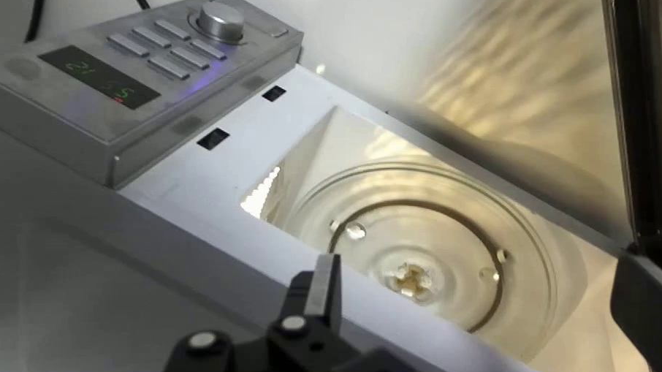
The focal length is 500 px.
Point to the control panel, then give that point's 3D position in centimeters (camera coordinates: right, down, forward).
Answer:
[137,70], at (-10.8, -6.4, 29.6)

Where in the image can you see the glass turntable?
[413, 243]

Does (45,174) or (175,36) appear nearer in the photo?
(45,174)

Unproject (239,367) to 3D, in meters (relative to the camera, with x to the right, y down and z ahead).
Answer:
(-0.020, 0.040, 0.110)

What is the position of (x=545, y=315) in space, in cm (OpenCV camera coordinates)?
(19.9, 12.0, 44.3)

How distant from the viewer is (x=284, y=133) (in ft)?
1.17

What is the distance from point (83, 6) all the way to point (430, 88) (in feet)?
1.12

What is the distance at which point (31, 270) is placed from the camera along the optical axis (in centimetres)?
30.6

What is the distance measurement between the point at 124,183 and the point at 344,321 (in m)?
0.13

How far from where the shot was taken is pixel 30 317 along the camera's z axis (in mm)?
331

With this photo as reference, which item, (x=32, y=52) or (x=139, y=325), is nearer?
(x=32, y=52)

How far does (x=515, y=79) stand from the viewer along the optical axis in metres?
0.41

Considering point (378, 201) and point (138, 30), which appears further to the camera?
point (378, 201)

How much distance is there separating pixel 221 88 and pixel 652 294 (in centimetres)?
27.0

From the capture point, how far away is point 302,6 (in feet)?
1.44

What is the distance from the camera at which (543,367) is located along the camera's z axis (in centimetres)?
45.8

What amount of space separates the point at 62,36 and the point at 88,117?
7.3 cm

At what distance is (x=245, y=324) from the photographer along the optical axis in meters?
0.27

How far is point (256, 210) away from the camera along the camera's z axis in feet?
1.05
